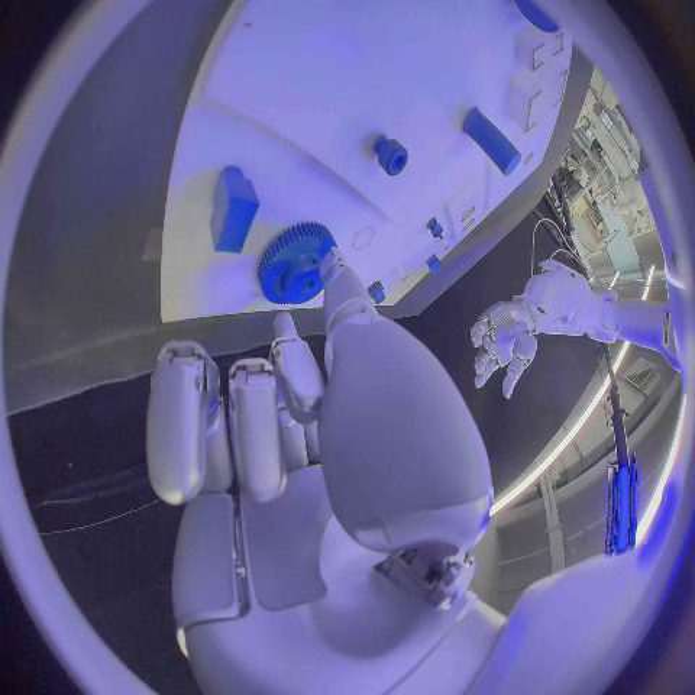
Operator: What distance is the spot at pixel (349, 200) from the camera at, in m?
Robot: ~0.119m
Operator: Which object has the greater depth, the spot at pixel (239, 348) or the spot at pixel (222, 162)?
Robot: The spot at pixel (239, 348)
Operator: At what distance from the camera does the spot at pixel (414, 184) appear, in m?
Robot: ~0.119m
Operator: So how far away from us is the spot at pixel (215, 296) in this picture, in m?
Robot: ~0.123m
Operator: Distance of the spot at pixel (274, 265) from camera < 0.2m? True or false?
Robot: True
